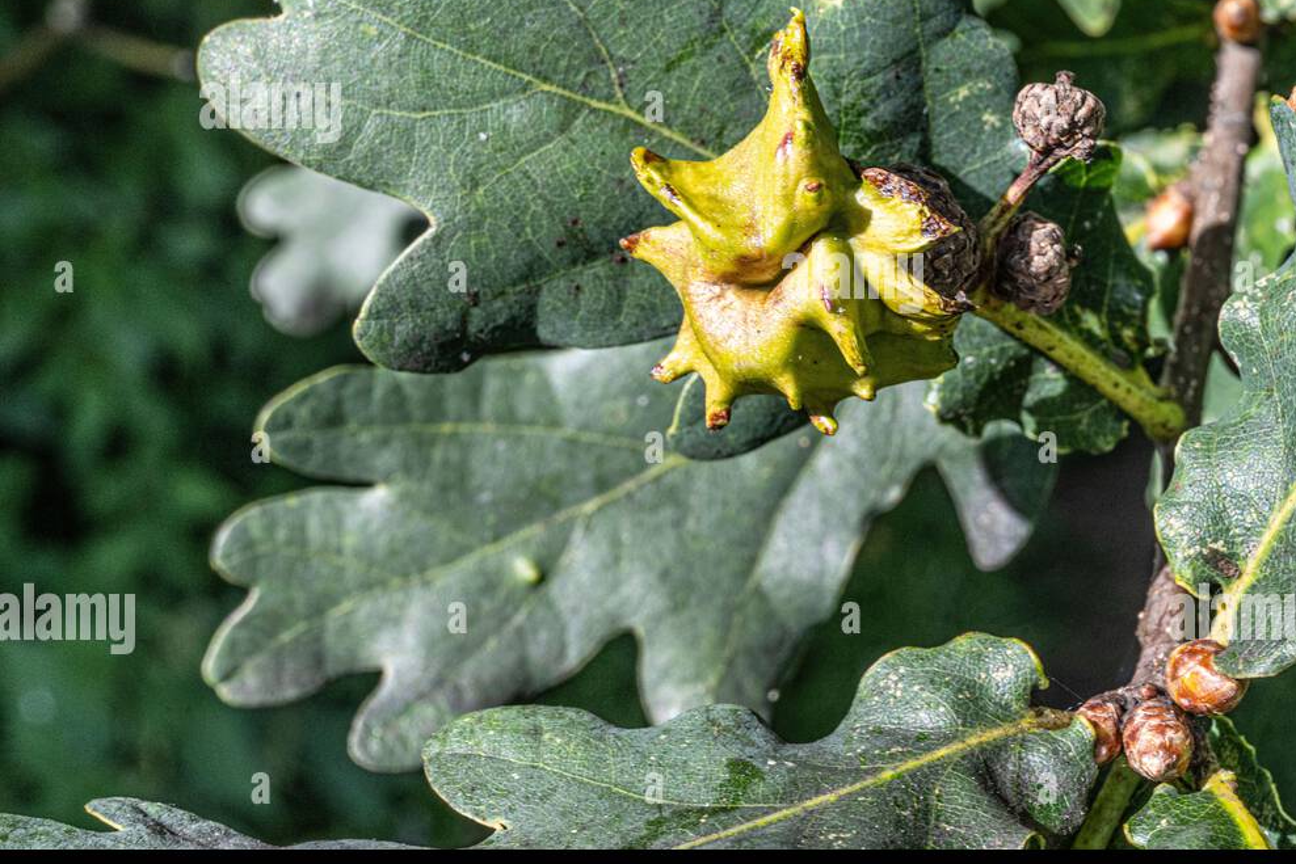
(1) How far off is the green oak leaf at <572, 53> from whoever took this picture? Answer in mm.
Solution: 148 millimetres.
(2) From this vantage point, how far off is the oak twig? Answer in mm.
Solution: 165 millimetres.
